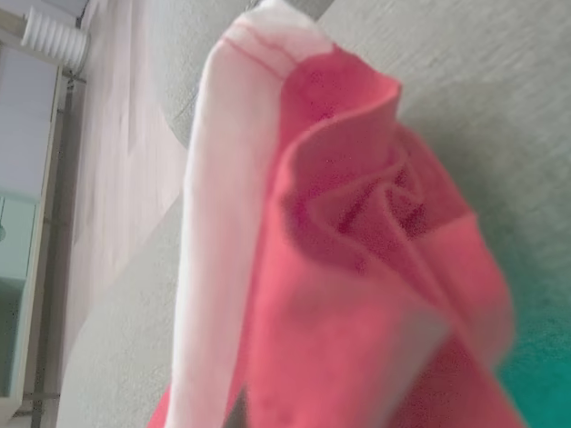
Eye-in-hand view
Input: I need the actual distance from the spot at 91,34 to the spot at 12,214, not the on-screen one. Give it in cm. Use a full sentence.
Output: Measured point to point, the spot at 91,34 and the spot at 12,214 are 160 centimeters apart.
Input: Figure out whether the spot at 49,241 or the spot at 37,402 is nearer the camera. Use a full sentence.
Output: Comparing how far the spot at 37,402 and the spot at 49,241 are from the camera, the nearer is the spot at 37,402.
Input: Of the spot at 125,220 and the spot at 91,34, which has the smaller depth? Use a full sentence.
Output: Of the two, the spot at 125,220 and the spot at 91,34, the one nearest the camera is the spot at 125,220.
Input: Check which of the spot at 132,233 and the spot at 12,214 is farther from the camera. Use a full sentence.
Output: Between the spot at 132,233 and the spot at 12,214, the greater distance from the camera belongs to the spot at 12,214.
